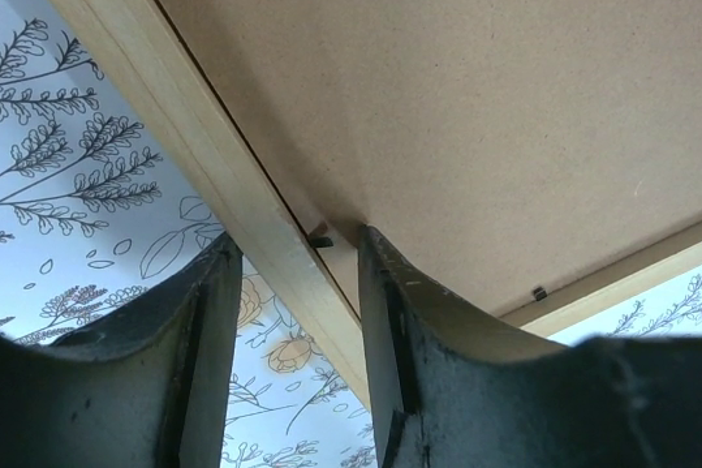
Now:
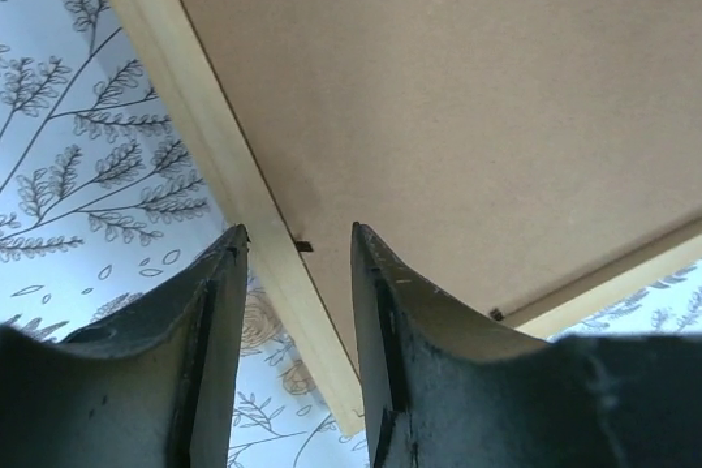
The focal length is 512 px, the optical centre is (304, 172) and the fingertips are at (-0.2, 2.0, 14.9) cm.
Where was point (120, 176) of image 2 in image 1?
[43, 163]
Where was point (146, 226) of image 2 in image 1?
[86, 216]
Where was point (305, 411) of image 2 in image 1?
[294, 387]
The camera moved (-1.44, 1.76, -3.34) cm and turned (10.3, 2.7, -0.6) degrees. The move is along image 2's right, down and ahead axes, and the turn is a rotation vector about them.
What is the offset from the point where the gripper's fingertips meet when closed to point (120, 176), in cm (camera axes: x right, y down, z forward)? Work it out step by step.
Match in image 1: (43, 163)
Lens distortion: small
Without the rotation = (43, 163) rotated by (-10.3, -2.7, 0.6) degrees = (8, 254)
Parallax in x = 8 - 120 = -112 px
Pixels from centre = 8 - 304 = -296 px
Depth = (focal length × move right - pixels from centre × move ahead) / parallax = (512 × (-1.44) - (-296) × (-3.34)) / (-112) = (-737.28 - 988.64) / (-112) = -1725.92 / (-112) = 15.4 cm
Right of the camera = (x - centre x) × depth / focal length = (120 - 304) × 15.4 / 512 = -5.5 cm
Down from the camera = (y - centre y) × depth / focal length = (176 - 172) × 15.4 / 512 = 0.1 cm
From the fingertips = (right, down, depth) - fingertips = (-5.5, 0.1, 15.4) - (-0.2, 2.0, 14.9) = (-5.3, -1.9, 0.5) cm
Would the fingertips close on that exact spot? no
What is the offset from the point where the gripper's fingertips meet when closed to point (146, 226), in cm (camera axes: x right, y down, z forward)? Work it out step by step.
Match in image 1: (86, 216)
Lens distortion: small
Without the rotation = (86, 216) rotated by (-10.3, -2.7, 0.6) degrees = (48, 311)
Parallax in x = 48 - 146 = -98 px
Pixels from centre = 48 - 304 = -256 px
Depth = (focal length × move right - pixels from centre × move ahead) / parallax = (512 × (-1.44) - (-256) × (-3.34)) / (-98) = (-737.28 - 855.04) / (-98) = -1592.32 / (-98) = 16.2 cm
Right of the camera = (x - centre x) × depth / focal length = (146 - 304) × 16.2 / 512 = -5.0 cm
Down from the camera = (y - centre y) × depth / focal length = (226 - 172) × 16.2 / 512 = 1.7 cm
From the fingertips = (right, down, depth) - fingertips = (-5.0, 1.7, 16.2) - (-0.2, 2.0, 14.9) = (-4.8, -0.3, 1.3) cm
Would the fingertips close on that exact spot? maybe
